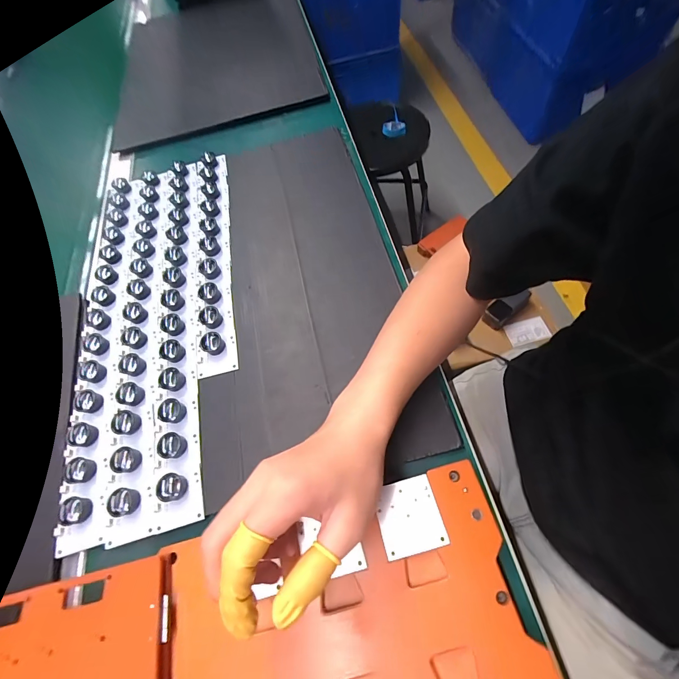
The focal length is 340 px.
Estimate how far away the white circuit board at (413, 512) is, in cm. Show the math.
Edge pixels: (399, 481), (421, 553)
Actual span ~ 5.5 cm
Span in pixels = sqrt((421 - 399)**2 + (553 - 481)**2) = 75 px
Depth = focal length * actual span / span in pixels = 340 * 5.5 / 75 = 24.9 cm
